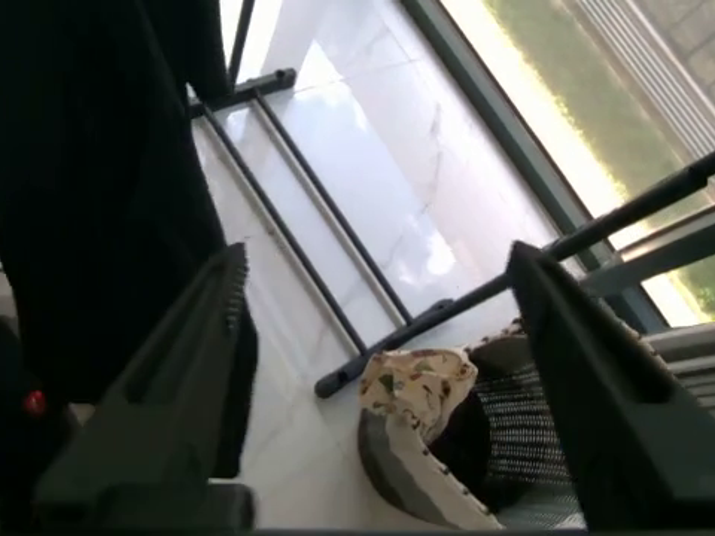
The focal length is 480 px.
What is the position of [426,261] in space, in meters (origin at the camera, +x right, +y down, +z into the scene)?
(0.180, -0.017, 1.256)

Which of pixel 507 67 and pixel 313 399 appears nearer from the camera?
pixel 313 399

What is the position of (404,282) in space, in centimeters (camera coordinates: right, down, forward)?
(11.8, 3.6, 120.9)

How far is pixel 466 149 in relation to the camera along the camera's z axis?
4.762ft

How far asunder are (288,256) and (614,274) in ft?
2.867

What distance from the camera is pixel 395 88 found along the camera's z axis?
143.0 cm

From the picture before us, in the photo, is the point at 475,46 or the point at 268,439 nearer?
the point at 268,439

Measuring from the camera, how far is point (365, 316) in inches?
44.72

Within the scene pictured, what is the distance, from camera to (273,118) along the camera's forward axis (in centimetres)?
120.2

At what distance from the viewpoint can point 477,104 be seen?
1.513 m

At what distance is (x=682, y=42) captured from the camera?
1.121m

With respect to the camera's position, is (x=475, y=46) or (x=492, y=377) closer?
(x=492, y=377)

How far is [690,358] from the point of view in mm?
1128

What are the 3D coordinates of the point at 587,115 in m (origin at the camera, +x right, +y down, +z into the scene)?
(0.638, -0.423, 1.355)

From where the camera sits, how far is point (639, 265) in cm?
124.9

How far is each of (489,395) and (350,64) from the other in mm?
978

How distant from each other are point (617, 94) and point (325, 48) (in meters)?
0.795

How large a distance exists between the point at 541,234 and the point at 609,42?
52.4 centimetres

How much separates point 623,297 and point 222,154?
1.156 m

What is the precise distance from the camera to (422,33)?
1.557 metres

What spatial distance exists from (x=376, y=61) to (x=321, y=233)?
612mm
